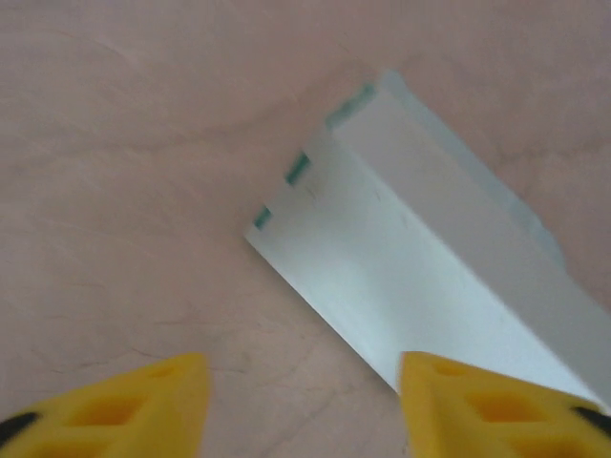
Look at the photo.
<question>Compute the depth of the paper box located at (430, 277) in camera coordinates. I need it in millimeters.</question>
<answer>Around 146 millimeters.</answer>
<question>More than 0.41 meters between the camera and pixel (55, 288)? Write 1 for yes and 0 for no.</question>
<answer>0</answer>
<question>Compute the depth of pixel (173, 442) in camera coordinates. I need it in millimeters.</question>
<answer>69 millimeters or so.</answer>
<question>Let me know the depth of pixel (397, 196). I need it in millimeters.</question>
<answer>Roughly 133 millimeters from the viewpoint.</answer>
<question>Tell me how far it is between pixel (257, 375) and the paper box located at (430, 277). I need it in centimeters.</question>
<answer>Somewhere around 11.4 centimeters.</answer>
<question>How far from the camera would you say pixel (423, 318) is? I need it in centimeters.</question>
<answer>Somewhere near 16.3 centimeters.</answer>
